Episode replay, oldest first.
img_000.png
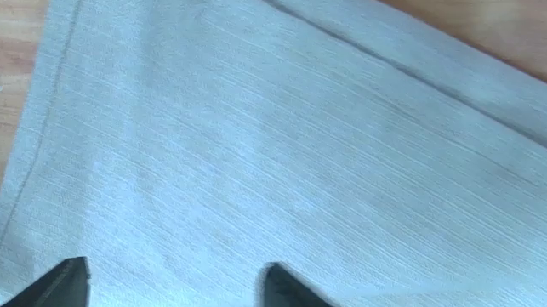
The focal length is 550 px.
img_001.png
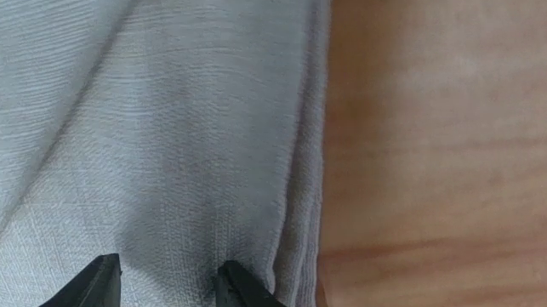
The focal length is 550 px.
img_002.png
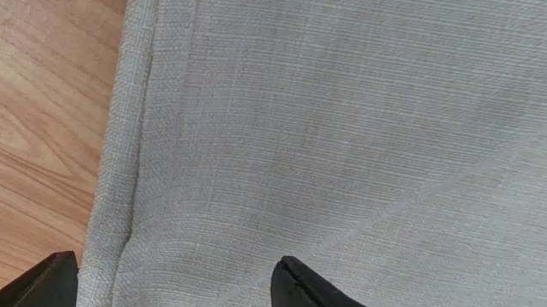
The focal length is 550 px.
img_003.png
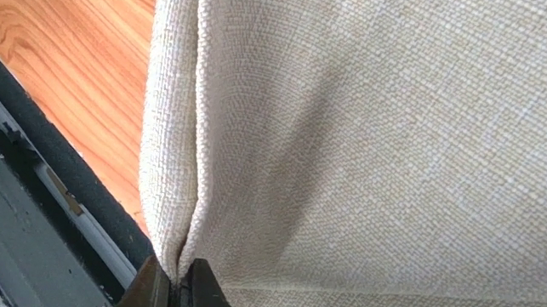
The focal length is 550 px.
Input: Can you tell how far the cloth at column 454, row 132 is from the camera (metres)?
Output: 0.127
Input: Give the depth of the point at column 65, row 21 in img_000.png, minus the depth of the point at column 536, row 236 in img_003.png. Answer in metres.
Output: 0.097
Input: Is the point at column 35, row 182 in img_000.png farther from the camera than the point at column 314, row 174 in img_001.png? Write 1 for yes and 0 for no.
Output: 1
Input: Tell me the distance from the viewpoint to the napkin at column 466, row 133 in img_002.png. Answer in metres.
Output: 0.182
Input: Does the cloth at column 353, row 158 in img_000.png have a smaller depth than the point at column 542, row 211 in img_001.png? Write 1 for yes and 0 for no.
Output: 0
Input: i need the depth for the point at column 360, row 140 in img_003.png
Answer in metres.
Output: 0.138
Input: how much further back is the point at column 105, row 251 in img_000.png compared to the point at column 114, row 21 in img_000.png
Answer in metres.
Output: 0.038
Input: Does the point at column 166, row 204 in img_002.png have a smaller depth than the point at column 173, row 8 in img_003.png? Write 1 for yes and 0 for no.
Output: 0
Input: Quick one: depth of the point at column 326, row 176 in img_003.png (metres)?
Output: 0.143
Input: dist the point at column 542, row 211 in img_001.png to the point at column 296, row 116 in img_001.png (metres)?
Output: 0.058
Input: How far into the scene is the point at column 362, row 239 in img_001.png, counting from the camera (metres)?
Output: 0.140
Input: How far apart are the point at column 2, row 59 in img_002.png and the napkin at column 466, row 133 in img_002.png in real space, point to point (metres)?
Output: 0.143
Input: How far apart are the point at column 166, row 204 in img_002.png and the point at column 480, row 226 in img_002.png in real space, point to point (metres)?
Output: 0.104
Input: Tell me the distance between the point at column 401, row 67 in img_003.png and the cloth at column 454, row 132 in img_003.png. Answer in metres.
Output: 0.018
